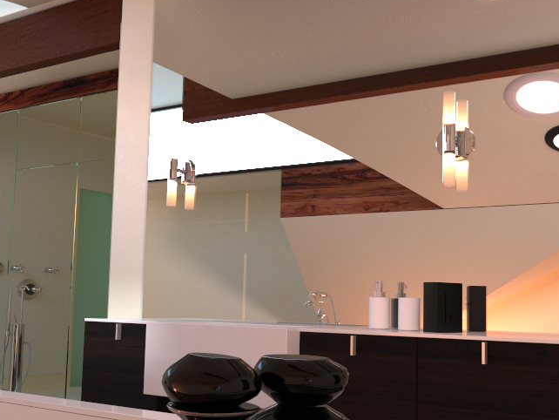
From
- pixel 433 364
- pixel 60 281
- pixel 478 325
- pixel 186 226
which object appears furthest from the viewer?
pixel 60 281

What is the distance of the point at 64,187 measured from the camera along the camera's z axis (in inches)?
212

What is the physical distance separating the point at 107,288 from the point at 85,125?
1.18 metres

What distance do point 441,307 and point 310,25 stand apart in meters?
1.33

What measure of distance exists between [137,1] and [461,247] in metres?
2.06

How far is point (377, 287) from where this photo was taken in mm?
2740

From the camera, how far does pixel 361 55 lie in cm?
304

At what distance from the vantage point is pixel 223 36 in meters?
3.43

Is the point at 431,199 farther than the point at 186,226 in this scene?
No

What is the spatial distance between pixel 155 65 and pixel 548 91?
5.87ft

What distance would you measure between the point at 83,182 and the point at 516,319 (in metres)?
3.50

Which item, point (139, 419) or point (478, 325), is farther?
point (478, 325)

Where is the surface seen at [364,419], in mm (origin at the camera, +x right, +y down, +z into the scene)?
(267, 660, 2431)

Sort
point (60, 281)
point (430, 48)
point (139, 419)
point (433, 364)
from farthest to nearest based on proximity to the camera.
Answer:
1. point (60, 281)
2. point (430, 48)
3. point (433, 364)
4. point (139, 419)

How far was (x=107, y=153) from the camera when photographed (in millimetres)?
5204

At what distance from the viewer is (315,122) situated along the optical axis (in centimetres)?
310

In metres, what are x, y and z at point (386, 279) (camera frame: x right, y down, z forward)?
(0.39, 0.25, 2.84)

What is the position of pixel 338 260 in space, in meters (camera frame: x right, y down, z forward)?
(0.22, 0.19, 2.95)

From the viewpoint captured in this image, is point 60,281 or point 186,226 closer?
point 186,226

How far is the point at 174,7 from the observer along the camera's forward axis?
362cm

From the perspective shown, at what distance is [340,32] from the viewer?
3108 mm

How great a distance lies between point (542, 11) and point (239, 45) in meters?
1.26

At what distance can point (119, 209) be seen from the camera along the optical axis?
3626 mm
